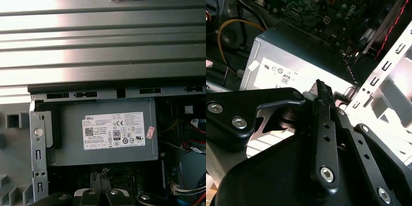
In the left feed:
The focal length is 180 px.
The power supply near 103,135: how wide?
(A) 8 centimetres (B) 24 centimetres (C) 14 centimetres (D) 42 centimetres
(A)

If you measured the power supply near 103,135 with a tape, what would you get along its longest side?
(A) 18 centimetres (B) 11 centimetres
(B)

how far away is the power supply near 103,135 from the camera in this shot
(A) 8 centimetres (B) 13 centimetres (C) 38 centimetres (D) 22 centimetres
(D)

